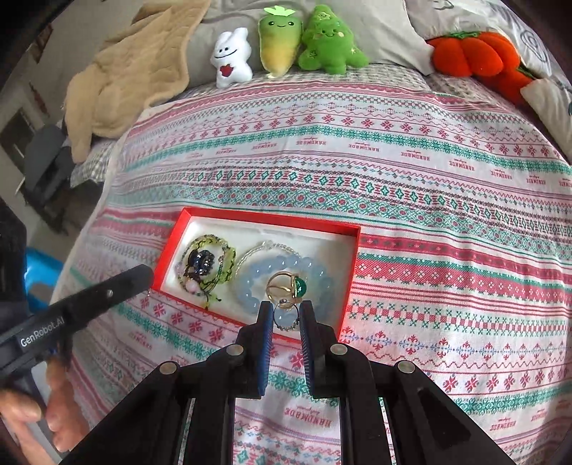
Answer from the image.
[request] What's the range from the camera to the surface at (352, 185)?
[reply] 22.8cm
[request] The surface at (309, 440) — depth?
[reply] 13.3cm
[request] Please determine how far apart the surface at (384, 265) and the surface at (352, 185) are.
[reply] 9.5cm
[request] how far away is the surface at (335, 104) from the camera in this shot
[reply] 27.5cm
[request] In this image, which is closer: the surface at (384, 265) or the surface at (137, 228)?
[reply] The surface at (384, 265)
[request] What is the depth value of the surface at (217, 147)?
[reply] 33.2cm
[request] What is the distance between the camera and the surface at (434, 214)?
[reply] 19.7cm
